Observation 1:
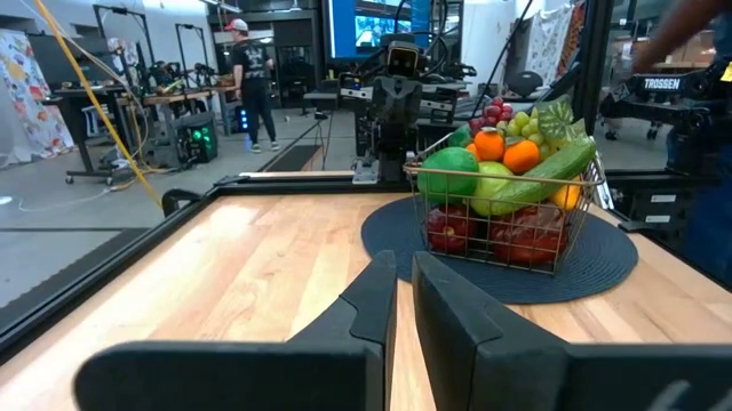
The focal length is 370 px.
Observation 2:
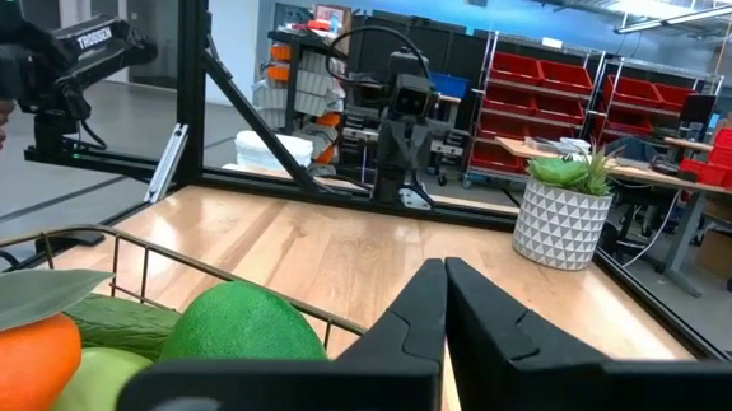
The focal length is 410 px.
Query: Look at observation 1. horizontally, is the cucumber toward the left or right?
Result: Right
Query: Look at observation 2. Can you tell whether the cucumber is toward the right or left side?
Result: Left
